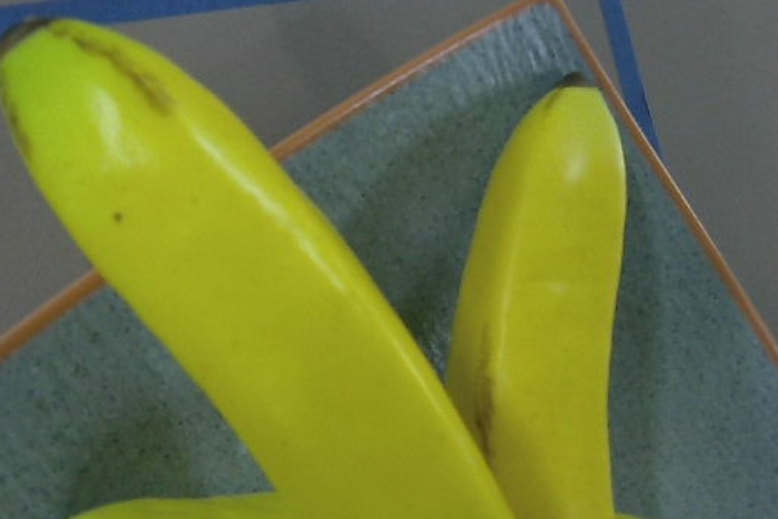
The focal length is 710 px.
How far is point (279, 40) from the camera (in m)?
0.244
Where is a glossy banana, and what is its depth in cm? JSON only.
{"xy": [228, 264], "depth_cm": 11.4}
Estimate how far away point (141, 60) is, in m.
0.119
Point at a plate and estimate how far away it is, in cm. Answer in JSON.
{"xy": [72, 417], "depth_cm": 16.7}
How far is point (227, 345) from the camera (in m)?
0.116
